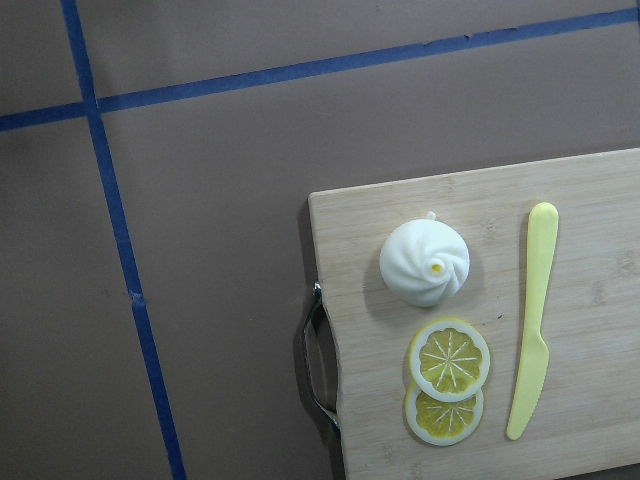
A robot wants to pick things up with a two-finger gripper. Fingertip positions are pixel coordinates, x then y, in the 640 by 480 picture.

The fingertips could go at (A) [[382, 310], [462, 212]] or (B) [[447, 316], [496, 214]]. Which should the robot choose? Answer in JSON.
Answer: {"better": "A", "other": "slips"}

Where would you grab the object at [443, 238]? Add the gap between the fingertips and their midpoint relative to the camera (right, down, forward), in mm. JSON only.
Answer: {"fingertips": [[395, 312], [445, 207]], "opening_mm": 80, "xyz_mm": [68, 12, 320]}

